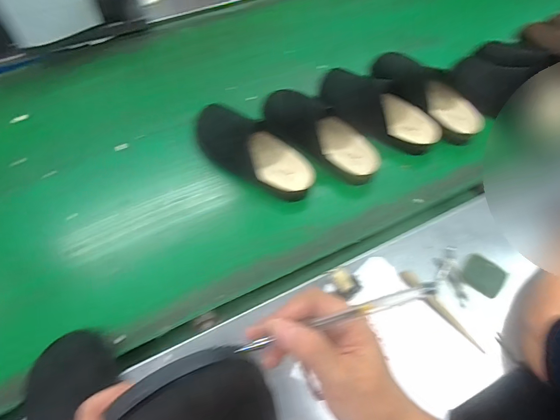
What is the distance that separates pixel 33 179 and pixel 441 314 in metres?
0.77

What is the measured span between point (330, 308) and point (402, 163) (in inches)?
20.77

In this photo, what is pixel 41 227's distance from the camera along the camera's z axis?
0.65 meters

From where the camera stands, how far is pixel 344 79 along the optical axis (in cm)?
72.8

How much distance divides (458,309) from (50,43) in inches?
41.11

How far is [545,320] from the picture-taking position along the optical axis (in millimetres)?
492

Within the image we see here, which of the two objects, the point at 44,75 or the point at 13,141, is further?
the point at 44,75

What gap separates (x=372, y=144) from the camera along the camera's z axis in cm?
72.0

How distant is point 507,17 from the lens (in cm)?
101.6

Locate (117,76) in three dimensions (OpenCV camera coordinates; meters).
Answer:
(-0.367, -0.302, 0.827)

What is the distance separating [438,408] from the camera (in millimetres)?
490

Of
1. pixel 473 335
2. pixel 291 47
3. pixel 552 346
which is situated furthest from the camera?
pixel 291 47

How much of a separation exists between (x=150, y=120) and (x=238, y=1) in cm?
47.4

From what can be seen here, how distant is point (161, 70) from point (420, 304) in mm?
726

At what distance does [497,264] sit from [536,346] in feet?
0.45

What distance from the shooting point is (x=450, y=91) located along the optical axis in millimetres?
783

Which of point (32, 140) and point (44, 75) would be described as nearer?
point (32, 140)

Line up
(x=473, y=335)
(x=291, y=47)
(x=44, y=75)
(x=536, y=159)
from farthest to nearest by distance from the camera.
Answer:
(x=291, y=47), (x=44, y=75), (x=536, y=159), (x=473, y=335)

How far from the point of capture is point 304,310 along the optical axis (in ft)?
0.82

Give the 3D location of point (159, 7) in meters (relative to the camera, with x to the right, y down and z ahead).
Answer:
(-0.316, -0.530, 0.956)

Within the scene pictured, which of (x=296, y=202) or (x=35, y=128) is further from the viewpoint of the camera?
(x=35, y=128)

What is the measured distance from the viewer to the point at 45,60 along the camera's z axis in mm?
863

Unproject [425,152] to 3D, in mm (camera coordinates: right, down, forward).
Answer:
(293, -115, 736)
